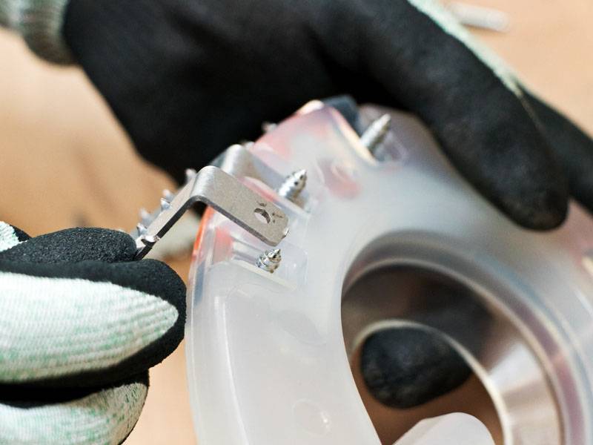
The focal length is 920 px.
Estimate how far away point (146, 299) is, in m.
0.198
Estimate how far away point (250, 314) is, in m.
0.212
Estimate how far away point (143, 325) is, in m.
0.197
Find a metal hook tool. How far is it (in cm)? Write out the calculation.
Location: (219, 201)
Opposite edges: (136, 226), (276, 205)
Size in the image = sqrt((276 - 136)^2 + (226 - 205)^2) = 142 px
Real size: about 3.3 cm
Distance from the camera = focal length * real size / size in the image = 920 * 3.3 / 142 = 21.4 cm
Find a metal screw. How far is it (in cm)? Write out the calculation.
Location: (376, 133)
Opposite edges: (366, 147), (388, 115)
Size in the image = sqrt((388 - 366)^2 + (147 - 115)^2) = 39 px
Real size: about 1.1 cm
Distance from the camera = focal length * real size / size in the image = 920 * 1.1 / 39 = 25.9 cm
